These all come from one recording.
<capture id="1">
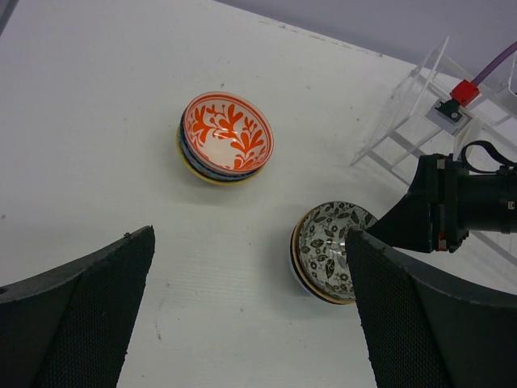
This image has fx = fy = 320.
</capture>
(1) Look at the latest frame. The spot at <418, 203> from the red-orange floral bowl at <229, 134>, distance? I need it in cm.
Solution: 25.2
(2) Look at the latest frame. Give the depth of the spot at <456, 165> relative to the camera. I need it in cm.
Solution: 30.2
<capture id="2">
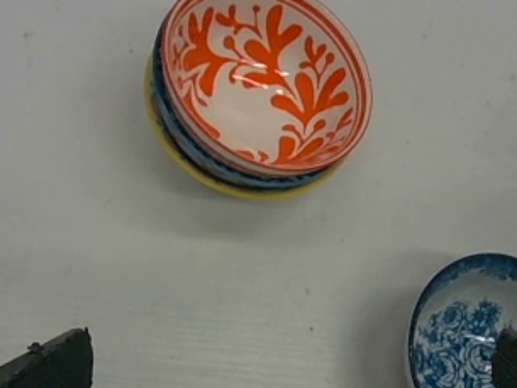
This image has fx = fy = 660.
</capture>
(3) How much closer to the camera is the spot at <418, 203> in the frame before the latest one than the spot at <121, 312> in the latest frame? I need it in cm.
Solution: 4.8
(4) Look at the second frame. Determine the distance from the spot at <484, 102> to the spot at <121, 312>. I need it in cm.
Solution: 29.6
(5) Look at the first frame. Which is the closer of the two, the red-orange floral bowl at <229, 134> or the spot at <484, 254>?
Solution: red-orange floral bowl at <229, 134>
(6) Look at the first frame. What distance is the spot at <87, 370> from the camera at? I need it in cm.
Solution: 9.5
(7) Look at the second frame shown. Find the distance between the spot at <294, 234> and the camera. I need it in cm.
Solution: 40.4
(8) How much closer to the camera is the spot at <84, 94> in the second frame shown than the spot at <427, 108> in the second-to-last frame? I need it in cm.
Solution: 25.0
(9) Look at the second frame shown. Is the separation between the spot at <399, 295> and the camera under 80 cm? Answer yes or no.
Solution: Yes
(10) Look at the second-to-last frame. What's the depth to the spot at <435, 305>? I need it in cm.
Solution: 7.1
